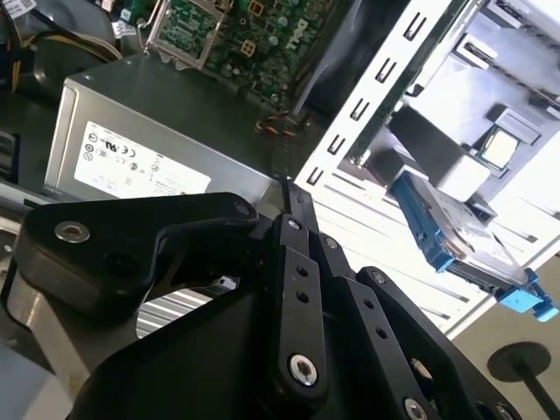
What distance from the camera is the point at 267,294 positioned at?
0.087 m

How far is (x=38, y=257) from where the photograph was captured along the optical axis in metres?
0.065

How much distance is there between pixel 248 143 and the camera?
0.243 metres

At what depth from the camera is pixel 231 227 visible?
0.108 metres

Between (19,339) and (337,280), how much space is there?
0.257 ft

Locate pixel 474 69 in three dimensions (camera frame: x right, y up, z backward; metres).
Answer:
(0.184, 0.132, -0.322)

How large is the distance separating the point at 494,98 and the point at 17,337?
39.9 centimetres

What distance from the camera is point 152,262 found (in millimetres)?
75

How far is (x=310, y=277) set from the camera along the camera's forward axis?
3.58 inches

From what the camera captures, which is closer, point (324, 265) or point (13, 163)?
point (324, 265)

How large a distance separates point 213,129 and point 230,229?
0.463ft

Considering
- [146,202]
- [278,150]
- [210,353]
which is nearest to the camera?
[210,353]

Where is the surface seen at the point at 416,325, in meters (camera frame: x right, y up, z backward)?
(0.038, -0.033, -0.097)

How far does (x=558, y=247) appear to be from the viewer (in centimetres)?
43.9

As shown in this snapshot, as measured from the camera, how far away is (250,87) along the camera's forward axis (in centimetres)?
32.8

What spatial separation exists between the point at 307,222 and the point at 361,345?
2.36 inches

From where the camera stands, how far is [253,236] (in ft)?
0.376

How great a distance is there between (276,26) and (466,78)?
18.6 centimetres

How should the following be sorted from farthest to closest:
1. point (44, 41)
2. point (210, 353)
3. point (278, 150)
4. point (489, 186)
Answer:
1. point (489, 186)
2. point (44, 41)
3. point (278, 150)
4. point (210, 353)

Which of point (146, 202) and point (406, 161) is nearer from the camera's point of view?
point (146, 202)

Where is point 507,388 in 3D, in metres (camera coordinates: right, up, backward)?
(1.331, -1.046, -1.994)

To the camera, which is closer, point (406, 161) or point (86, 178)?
point (86, 178)

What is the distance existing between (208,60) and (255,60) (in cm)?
4.2
